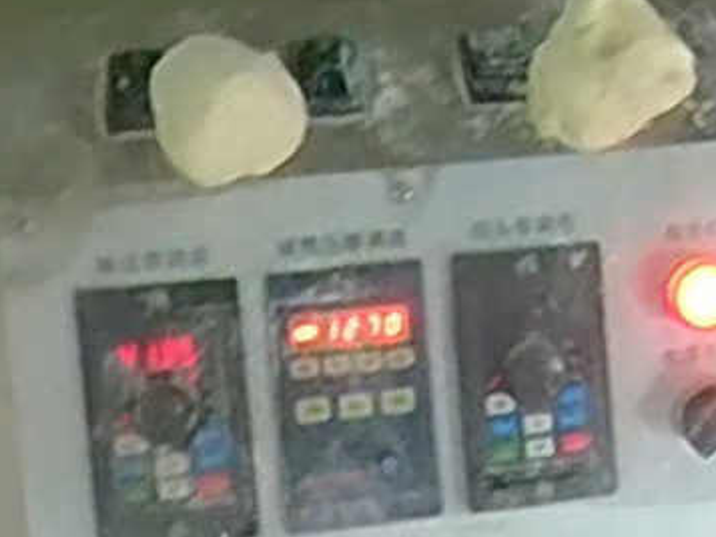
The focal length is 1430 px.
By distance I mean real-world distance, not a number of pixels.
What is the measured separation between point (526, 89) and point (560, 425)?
132 mm

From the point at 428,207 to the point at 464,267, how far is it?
0.027 m

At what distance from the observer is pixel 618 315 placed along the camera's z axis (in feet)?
1.822

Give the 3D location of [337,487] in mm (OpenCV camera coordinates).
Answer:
(-7, 83, 555)

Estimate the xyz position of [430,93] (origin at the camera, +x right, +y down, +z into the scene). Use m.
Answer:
(0.029, -0.070, 0.566)

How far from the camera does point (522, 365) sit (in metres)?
0.551

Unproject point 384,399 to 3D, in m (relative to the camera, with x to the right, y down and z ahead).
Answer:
(0.011, 0.050, 0.550)

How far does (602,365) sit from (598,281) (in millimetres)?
34

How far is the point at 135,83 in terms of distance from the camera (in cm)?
55.0

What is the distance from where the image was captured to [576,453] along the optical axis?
55.9cm

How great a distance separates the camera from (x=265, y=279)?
1.786 feet

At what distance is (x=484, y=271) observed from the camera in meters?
0.545

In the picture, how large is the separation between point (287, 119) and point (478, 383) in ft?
0.408

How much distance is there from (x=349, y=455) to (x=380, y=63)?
0.155 m

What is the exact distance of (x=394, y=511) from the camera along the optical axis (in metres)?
0.556

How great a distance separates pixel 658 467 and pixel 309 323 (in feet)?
0.496

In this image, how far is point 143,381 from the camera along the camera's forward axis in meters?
0.547

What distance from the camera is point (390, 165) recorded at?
55.1cm
